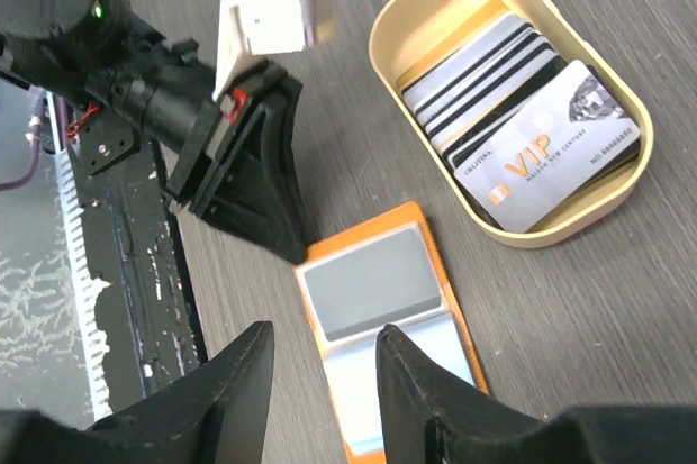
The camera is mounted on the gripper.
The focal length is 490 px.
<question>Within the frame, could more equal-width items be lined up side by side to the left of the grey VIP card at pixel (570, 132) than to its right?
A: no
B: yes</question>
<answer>B</answer>
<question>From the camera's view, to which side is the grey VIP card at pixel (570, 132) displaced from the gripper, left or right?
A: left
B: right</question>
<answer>B</answer>
